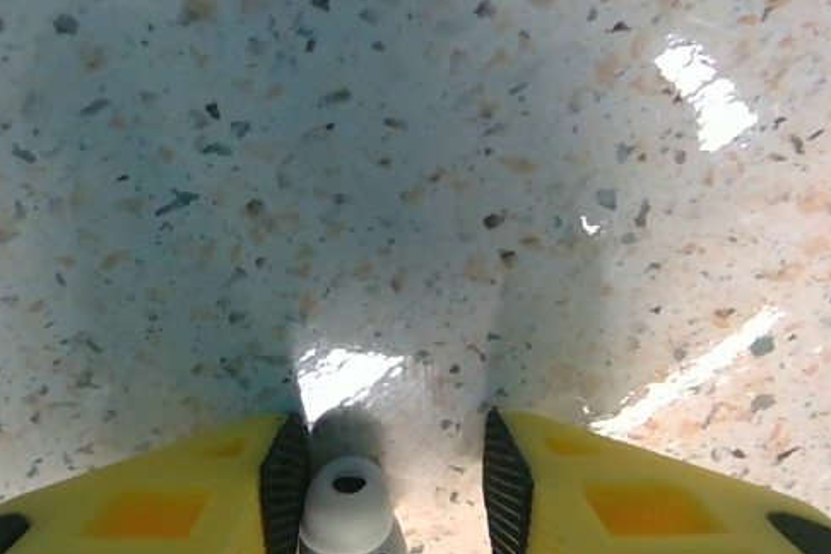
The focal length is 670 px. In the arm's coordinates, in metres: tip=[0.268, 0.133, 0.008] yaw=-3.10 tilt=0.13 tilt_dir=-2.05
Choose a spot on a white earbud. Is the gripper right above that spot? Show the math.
White earbud: at (344, 517)
Going straight down, the gripper lands at: (393, 447)
Offset right in the picture ≈ -0.006 m
Offset up in the picture ≈ -0.003 m
Picture right, in the arm's axes = (cos(yaw), sin(yaw)) = (cos(-3.10), sin(-3.10)) = (-0.999, -0.042)
Picture up, in the arm's axes = (-sin(yaw), cos(yaw)) = (0.042, -0.999)
Move = offset right · picture right + offset up · picture up = -0.006 · (-0.999, -0.042) + (-0.003) · (0.042, -0.999) = (0.006, 0.003) m
New position = tip + move = (0.268, 0.133) + (0.006, 0.003) = (0.274, 0.136) m
Distance to move = √(0.006² + 0.003²) = 0.007 m
Lined up (within 0.02 m)? 0.007 < 0.02, so yes
